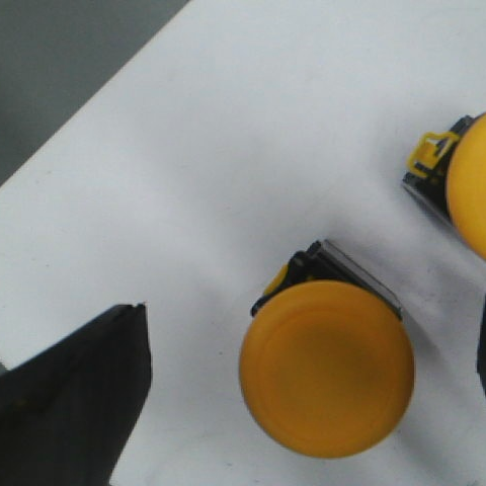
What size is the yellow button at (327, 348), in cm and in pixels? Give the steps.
Real size: about 3.8 cm
Edges: (327, 280), (327, 457)
Size in the image = 457 - 280 = 177 px
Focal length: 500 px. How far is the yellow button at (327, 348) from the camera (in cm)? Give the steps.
Depth = focal length * real size / size in the image = 500 * 3.8 / 177 = 10.7 cm
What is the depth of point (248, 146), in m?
0.18
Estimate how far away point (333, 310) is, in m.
0.11
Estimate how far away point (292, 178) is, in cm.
17.9
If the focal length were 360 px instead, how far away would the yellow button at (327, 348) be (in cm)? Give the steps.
Depth = focal length * real size / size in the image = 360 * 3.8 / 177 = 7.7 cm
